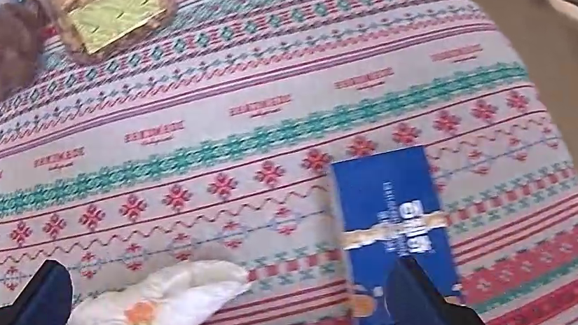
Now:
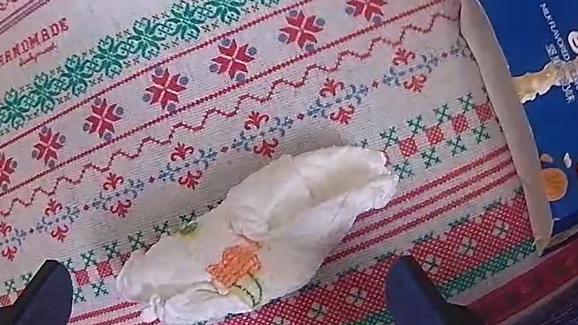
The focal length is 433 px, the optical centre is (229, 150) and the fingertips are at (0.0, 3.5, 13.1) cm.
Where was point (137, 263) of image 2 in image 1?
[88, 303]
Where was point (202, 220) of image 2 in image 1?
[130, 286]
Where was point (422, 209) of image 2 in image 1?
[274, 311]
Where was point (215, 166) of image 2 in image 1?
[150, 260]
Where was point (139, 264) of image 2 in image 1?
[88, 304]
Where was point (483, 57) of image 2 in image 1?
[339, 217]
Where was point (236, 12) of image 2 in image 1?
[186, 168]
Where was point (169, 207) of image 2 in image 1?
[117, 279]
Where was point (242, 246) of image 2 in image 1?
[146, 303]
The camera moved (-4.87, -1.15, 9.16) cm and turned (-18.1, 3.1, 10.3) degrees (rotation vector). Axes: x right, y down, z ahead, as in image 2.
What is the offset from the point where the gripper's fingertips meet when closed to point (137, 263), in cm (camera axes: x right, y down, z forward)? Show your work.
In image 1: (88, 303)
Lens distortion: too large to triangulate
Depth by eye ~ 13.7 cm
Right of the camera ~ -3.0 cm
Down from the camera ~ 3.7 cm
From the fingertips = (right, down, depth) - fingertips = (-3.0, 3.7, 13.7) - (0.0, 3.5, 13.1) = (-3.0, 0.2, 0.6) cm
Between the fingers? maybe
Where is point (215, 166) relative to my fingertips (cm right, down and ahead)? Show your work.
In image 1: (150, 260)
Lens distortion: small
Corrected for the turn = (150, 260) rotated by (18.1, -3.1, -10.3) degrees = (137, 136)
Shift in x = 137 - 215 = -78 px
Pixels from centre = 137 - 229 = -92 px
Depth = (focal length * move right - pixels from centre * move ahead) / shift = (433 * (-4.87) - (-92) * 9.16) / (-78) = (-2108.71 - (-842.72)) / (-78) = -1265.99 / (-78) = 16.2 cm
Right of the camera = (x - centre x) * depth / focal length = (215 - 229) * 16.2 / 433 = -0.5 cm
Down from the camera = (y - centre y) * depth / focal length = (166 - 150) * 16.2 / 433 = 0.6 cm
From the fingertips = (right, down, depth) - fingertips = (-0.5, 0.6, 16.2) - (0.0, 3.5, 13.1) = (-0.5, -2.9, 3.1) cm
Between the fingers? no
